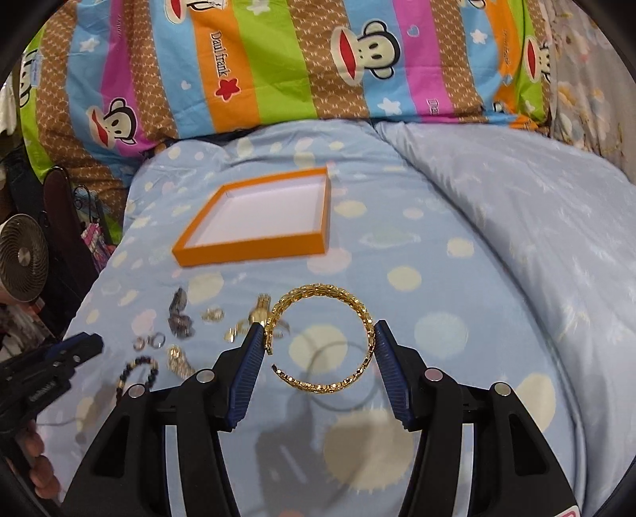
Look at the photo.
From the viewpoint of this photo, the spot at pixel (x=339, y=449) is 13.4 centimeters away.
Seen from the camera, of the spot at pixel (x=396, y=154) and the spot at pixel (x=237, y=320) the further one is the spot at pixel (x=396, y=154).
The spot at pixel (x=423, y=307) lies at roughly 20.7 centimeters from the camera.
